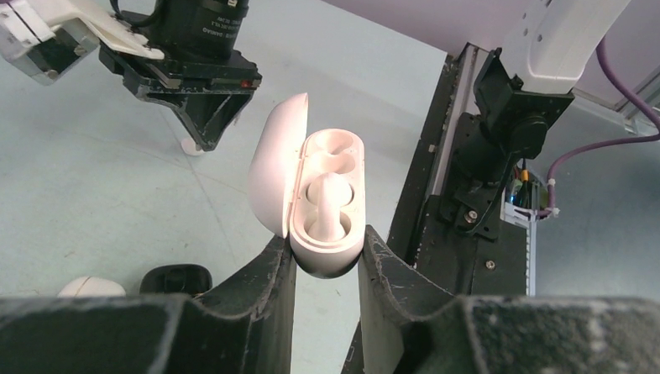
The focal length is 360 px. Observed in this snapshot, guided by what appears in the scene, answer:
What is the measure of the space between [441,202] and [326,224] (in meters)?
0.32

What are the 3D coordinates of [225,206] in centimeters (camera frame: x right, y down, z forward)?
(-10.2, 1.9, 35.6)

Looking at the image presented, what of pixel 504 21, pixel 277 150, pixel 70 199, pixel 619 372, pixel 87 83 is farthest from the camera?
pixel 504 21

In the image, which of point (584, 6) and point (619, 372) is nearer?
point (619, 372)

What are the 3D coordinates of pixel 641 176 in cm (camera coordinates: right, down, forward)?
(46.7, -1.6, 52.5)

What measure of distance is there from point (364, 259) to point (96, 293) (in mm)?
245

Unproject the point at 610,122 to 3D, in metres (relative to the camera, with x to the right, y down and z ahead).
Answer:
(0.475, -0.109, 0.595)

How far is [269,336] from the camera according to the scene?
0.225ft

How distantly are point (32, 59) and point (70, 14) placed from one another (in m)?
0.03

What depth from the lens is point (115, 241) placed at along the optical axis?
12.35 inches

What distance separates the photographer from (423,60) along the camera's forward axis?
59.2 centimetres

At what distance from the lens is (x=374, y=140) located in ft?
1.49

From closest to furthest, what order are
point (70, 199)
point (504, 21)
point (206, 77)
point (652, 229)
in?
1. point (206, 77)
2. point (70, 199)
3. point (652, 229)
4. point (504, 21)

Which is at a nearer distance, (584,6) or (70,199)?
(584,6)

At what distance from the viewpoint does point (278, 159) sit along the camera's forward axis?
0.368ft

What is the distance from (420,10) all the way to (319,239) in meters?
0.65

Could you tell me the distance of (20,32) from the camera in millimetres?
180

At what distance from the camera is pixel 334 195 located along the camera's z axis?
0.383 ft

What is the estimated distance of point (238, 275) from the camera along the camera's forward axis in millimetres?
93

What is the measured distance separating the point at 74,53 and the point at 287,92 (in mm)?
290

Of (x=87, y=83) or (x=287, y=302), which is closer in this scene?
(x=287, y=302)

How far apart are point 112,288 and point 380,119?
0.35 meters

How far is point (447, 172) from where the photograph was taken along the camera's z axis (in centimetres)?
43.5
